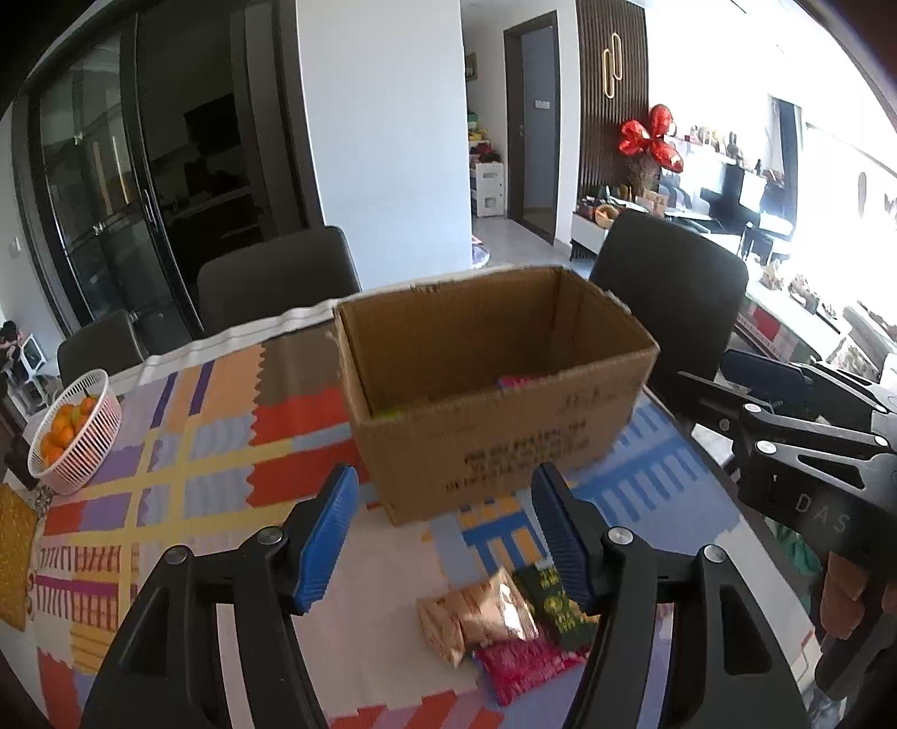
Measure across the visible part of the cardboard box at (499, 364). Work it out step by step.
Real size ~ 20.0 cm
Edge pixels: (481, 275), (525, 487)
Size in pixels = sqrt((525 - 481)**2 + (487 - 275)**2) = 217 px
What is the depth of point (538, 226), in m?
3.030
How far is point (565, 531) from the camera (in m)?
0.080
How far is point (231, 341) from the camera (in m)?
0.546
